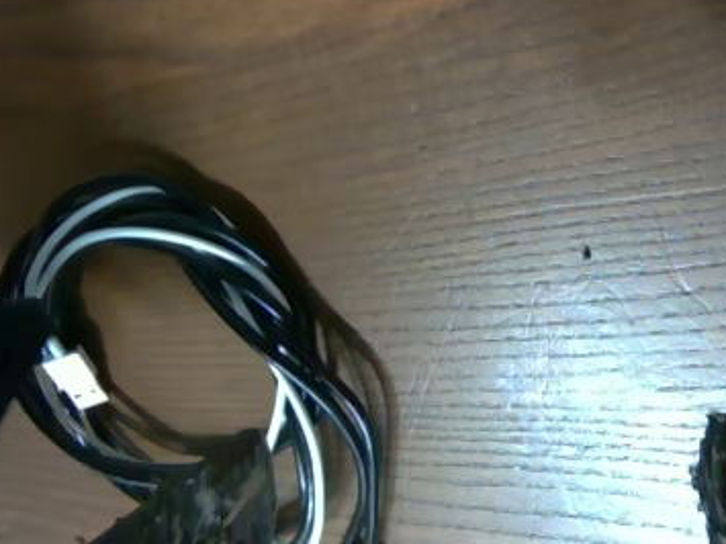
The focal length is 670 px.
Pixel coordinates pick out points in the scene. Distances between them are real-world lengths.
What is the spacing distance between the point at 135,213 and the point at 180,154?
24 millimetres

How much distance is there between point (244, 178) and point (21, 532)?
0.767 feet

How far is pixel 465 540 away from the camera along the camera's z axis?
0.720ft

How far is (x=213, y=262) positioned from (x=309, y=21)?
0.263ft

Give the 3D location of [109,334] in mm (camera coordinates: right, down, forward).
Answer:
(-95, 23, 271)

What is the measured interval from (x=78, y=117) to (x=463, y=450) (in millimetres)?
173

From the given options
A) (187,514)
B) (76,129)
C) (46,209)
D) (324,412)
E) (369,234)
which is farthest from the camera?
(46,209)

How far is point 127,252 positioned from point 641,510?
19.3 centimetres

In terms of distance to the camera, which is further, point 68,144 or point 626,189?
point 68,144

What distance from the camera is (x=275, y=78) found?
0.661 ft

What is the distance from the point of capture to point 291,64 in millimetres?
197

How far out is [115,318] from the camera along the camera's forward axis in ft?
0.88

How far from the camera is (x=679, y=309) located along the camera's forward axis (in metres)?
0.16

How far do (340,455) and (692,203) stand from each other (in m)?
0.14

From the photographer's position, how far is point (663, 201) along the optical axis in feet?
0.52

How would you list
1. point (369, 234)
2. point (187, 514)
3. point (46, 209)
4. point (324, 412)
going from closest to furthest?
1. point (187, 514)
2. point (369, 234)
3. point (324, 412)
4. point (46, 209)

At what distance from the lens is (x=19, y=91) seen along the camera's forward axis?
0.25 m

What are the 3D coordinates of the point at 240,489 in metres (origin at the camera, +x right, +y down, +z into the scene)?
(-0.016, 0.030, 0.096)

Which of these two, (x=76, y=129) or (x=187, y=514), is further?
(x=76, y=129)

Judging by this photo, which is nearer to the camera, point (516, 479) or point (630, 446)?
point (630, 446)

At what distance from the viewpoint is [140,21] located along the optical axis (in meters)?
0.22

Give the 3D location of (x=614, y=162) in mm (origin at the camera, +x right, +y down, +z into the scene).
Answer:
(64, -28, 160)

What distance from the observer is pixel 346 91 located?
0.19 m
